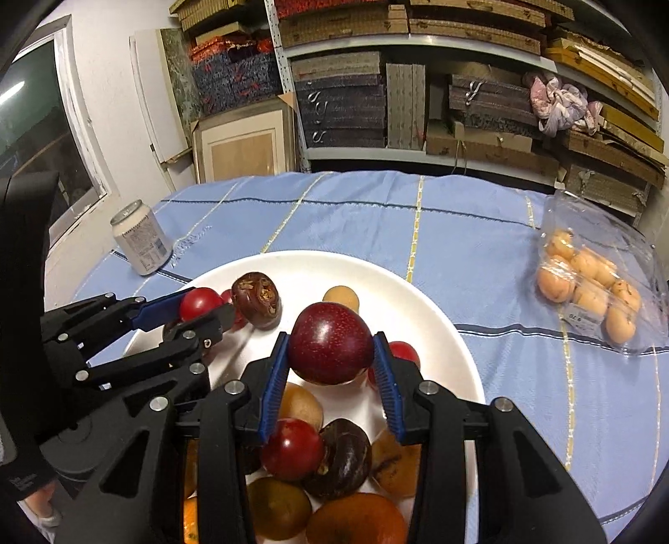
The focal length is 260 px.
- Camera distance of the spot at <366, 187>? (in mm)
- Depth: 345 mm.
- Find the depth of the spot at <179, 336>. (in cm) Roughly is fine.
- Somewhere near 12 cm.
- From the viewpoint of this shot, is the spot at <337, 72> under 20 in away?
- nope
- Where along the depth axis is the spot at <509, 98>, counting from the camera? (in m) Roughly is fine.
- 0.64 m from the camera.
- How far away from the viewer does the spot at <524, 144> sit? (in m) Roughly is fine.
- Close to 0.72 m.
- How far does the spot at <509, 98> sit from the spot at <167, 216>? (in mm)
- I get 1181 mm.
